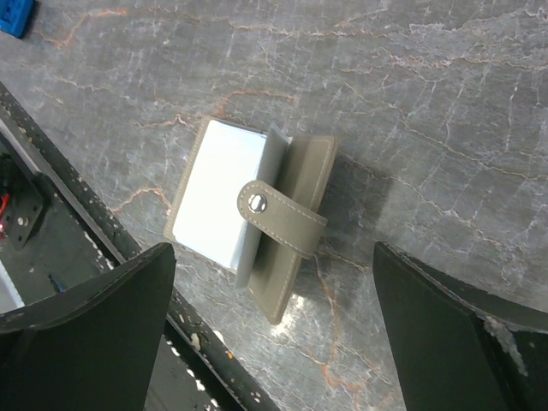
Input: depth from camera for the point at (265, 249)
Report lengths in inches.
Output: Depth: 8.1 in.
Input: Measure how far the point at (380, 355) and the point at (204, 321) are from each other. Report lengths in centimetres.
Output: Around 13.1 cm.
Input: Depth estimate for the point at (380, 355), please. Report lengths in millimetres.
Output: About 210 mm.
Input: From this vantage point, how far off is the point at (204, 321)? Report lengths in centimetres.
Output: Roughly 27.6 cm.
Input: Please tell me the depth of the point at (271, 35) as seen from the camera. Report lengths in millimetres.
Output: I'd say 282 mm.
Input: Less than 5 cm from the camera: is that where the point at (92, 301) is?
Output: No
